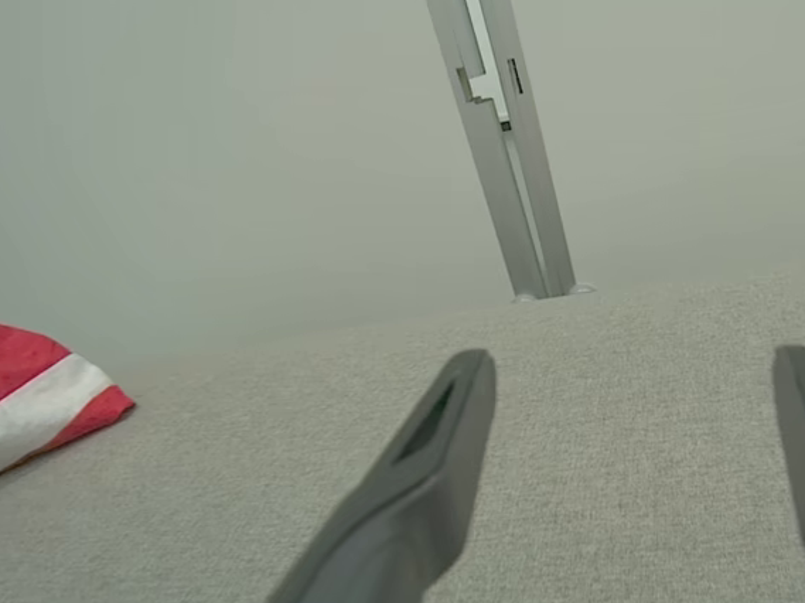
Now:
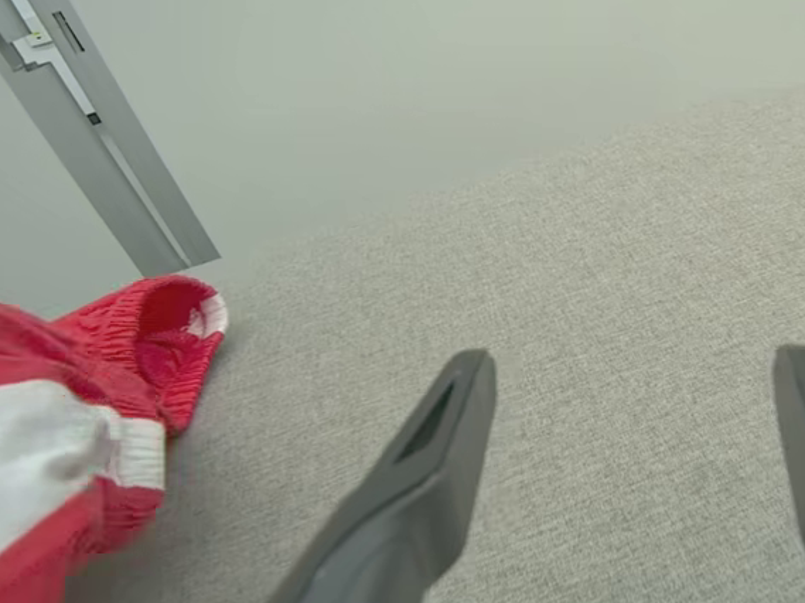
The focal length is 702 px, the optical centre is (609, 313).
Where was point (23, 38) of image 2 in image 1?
[478, 77]
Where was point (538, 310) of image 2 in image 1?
out of view
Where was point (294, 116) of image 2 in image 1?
[669, 168]
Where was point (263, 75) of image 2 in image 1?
[654, 130]
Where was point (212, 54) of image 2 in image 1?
[618, 106]
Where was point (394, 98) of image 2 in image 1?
[760, 164]
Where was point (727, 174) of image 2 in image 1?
out of view
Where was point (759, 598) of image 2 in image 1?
out of view
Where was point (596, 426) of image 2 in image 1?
out of view
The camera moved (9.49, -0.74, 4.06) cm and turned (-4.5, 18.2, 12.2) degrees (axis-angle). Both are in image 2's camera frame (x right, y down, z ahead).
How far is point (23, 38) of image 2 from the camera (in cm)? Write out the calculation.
In image 1: (478, 77)
Lens distortion: too large to triangulate
Estimated depth ~ 57.8 cm
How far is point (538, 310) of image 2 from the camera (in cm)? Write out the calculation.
In image 1: out of view, so can't triangulate
Estimated depth ~ 30.0 cm
